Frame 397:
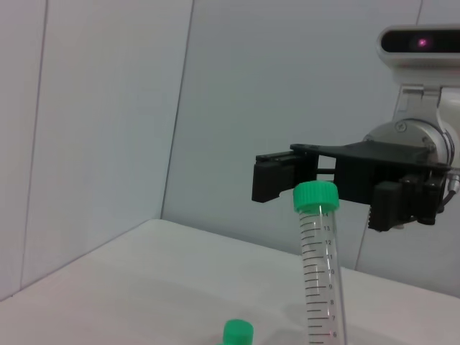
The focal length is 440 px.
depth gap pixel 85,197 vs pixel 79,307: 9.9 cm
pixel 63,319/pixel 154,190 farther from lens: pixel 154,190
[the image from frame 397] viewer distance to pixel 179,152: 86.6 cm
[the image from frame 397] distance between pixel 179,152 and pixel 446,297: 54.5 cm
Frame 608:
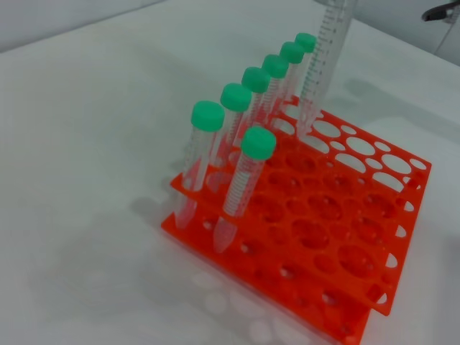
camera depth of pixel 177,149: 42.1 cm
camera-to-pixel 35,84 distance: 43.8 cm
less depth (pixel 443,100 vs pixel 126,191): pixel 126,191
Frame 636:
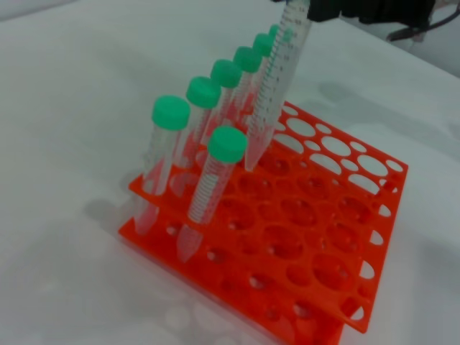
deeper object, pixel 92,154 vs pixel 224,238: pixel 92,154
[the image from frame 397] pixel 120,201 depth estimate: 71.1 cm
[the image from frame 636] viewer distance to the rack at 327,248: 29.4 cm
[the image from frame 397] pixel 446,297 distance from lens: 75.6 cm
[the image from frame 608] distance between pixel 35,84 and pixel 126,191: 16.7 cm
